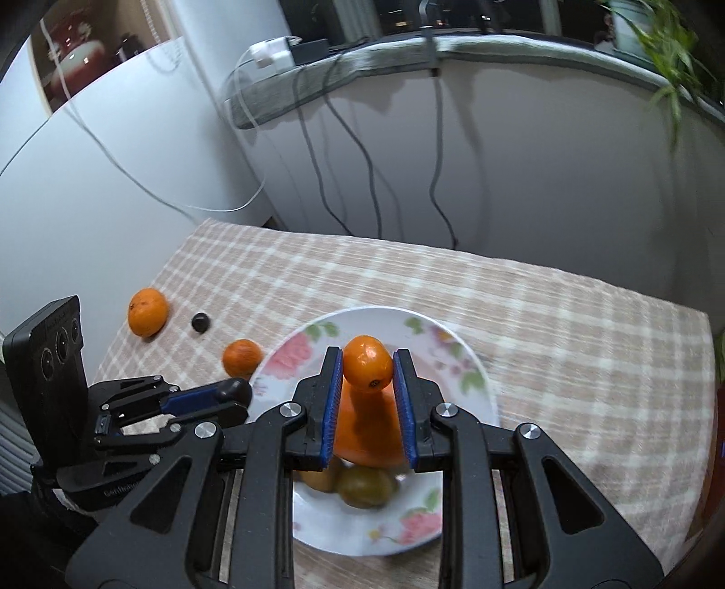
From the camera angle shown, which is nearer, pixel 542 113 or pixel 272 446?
pixel 272 446

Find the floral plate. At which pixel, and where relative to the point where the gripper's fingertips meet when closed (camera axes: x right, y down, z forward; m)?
(458, 362), offset (0.060, 0.013, 0.041)

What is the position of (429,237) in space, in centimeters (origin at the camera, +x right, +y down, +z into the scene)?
(12.2, -9.1, 50.4)

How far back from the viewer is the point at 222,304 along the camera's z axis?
0.316m

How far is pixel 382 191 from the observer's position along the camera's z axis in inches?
18.63

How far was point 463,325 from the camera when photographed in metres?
0.216

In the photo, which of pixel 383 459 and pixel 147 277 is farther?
pixel 147 277

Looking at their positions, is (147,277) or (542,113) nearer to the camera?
(542,113)

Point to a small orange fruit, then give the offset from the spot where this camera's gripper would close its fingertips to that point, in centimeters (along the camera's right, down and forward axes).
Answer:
[367,368], offset (0.0, -0.1, -1.1)

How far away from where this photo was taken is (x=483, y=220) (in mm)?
416

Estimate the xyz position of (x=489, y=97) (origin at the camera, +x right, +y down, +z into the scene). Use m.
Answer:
(0.154, -0.231, 0.260)

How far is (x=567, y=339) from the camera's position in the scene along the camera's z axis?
0.177 metres

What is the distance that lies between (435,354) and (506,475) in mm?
121

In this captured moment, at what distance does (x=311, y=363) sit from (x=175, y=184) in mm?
465

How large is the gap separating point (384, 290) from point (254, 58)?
437mm

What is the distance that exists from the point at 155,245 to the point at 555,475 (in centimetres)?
59.2

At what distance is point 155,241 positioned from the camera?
0.417m

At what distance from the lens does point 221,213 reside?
538 mm

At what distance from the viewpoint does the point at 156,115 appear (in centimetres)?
33.6
